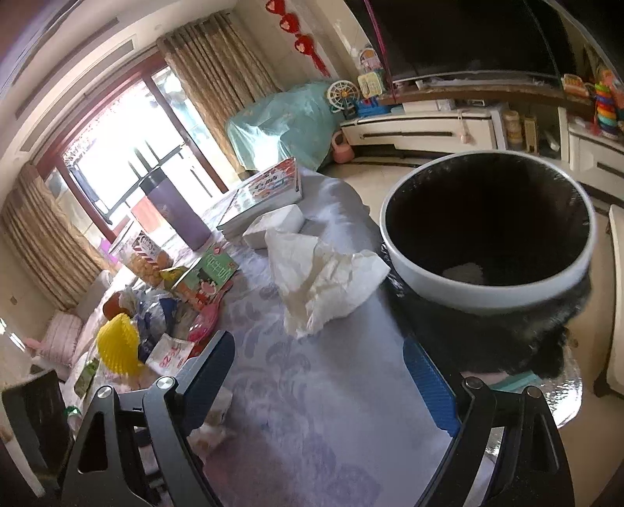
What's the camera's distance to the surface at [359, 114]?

I'd estimate 54.3 in.

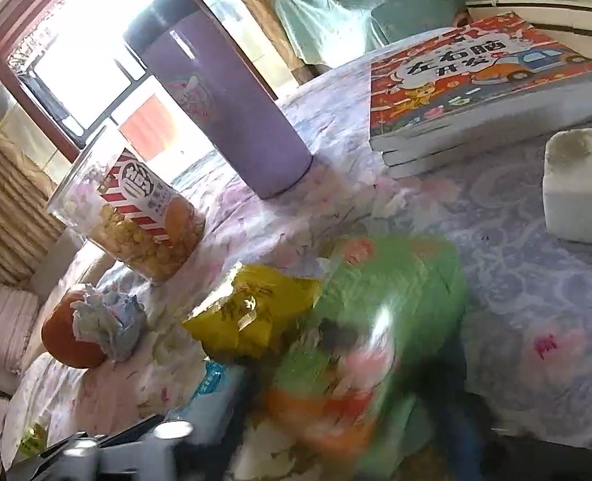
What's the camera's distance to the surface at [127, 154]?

I'd estimate 10.6 in.

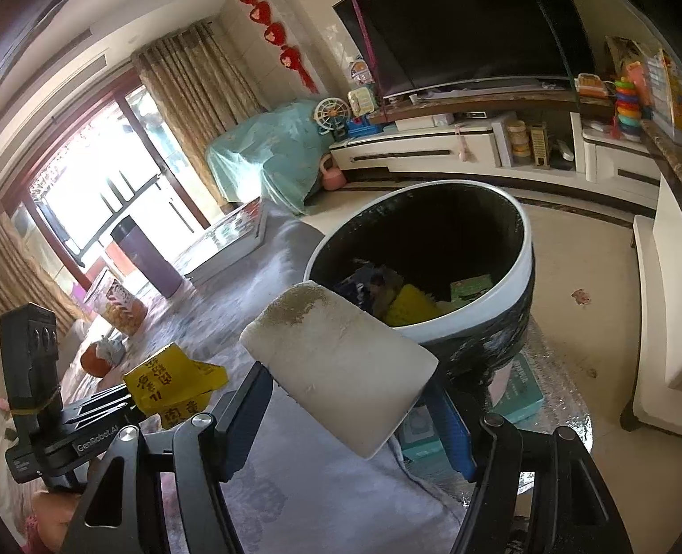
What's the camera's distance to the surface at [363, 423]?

I'd estimate 3.1 in.

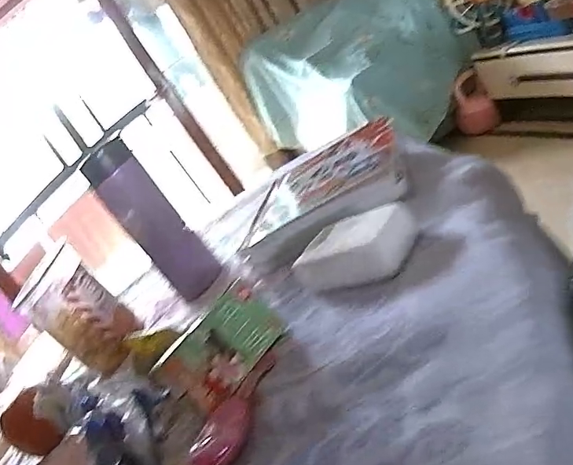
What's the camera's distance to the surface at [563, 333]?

I'd estimate 6.4 in.

